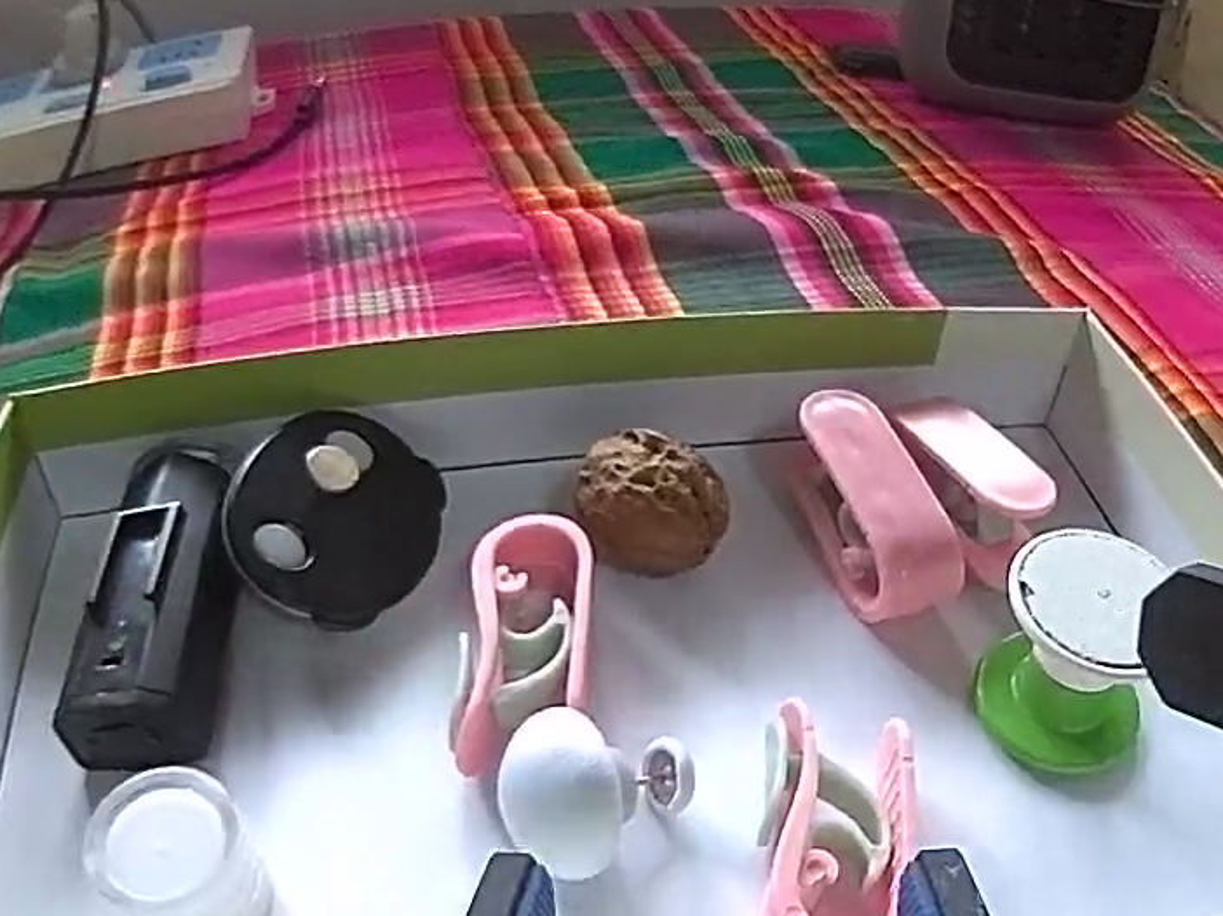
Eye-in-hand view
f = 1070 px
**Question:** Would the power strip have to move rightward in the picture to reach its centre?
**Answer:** yes

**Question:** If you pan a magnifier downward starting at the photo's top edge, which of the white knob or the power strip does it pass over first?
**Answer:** the power strip

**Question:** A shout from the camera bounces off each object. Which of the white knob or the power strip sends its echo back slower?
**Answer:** the power strip

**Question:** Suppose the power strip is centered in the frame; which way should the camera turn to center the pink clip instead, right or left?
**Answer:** right

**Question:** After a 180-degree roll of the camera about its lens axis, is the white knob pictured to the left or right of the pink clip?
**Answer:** right

